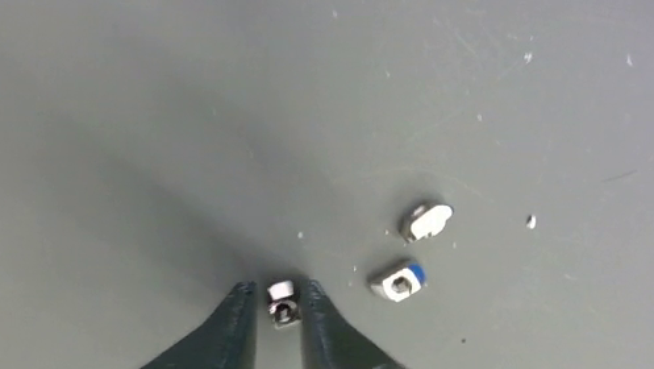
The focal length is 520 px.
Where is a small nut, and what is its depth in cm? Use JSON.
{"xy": [403, 280], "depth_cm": 14.9}
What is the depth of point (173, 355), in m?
0.091
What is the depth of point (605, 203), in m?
0.144
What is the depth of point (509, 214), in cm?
14.5
